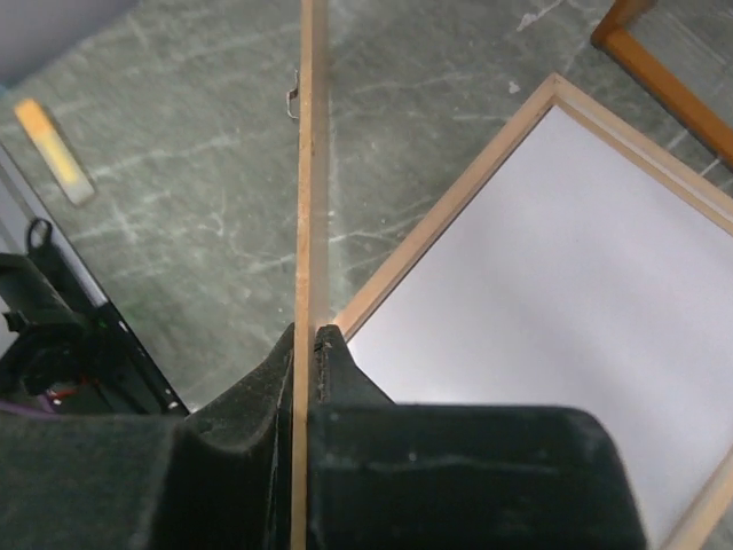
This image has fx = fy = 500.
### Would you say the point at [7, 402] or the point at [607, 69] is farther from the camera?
The point at [607, 69].

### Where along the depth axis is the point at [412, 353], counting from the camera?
~44.3 cm.

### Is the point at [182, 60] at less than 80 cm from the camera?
Yes.

